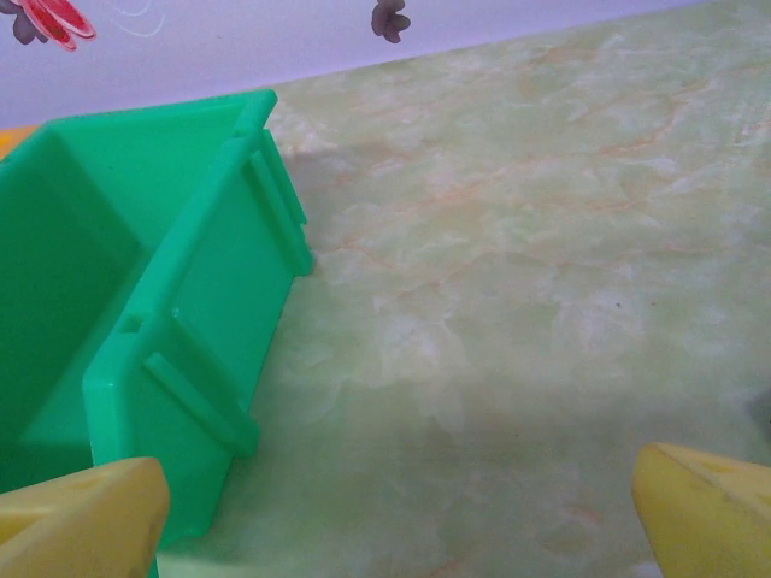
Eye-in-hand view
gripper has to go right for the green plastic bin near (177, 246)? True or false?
false
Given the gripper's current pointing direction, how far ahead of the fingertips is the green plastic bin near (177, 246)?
Measured along the approach axis, the fingertips are short of the green plastic bin near (177, 246) by 2.4 in.
